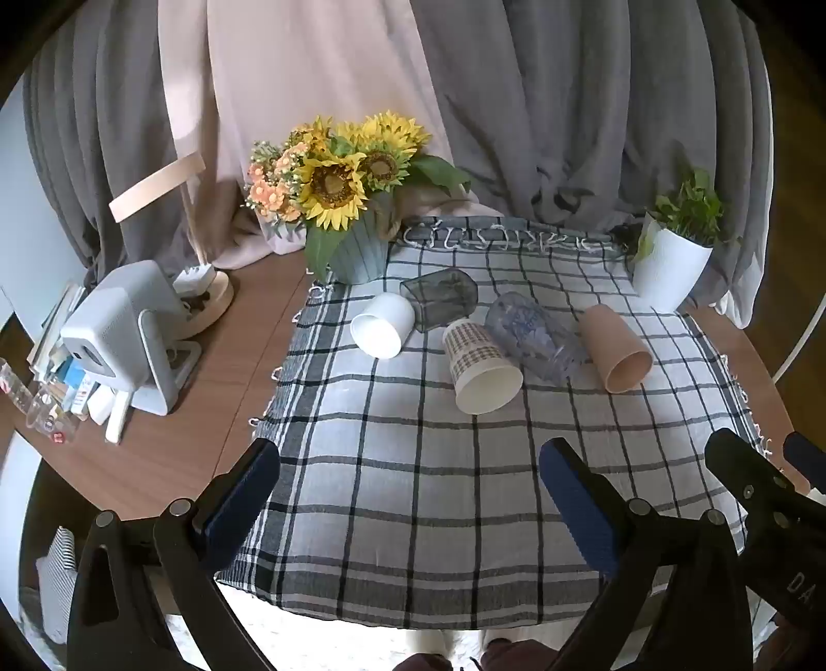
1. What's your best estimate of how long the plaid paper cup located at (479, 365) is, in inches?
4.0 in.
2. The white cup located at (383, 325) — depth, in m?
0.367 m.
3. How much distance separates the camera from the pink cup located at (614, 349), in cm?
31.5 cm.
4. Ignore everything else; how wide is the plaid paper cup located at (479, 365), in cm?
6.1 cm.
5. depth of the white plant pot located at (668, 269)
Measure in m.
0.382 m.
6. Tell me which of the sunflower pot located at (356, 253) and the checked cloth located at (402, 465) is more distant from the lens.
The sunflower pot.
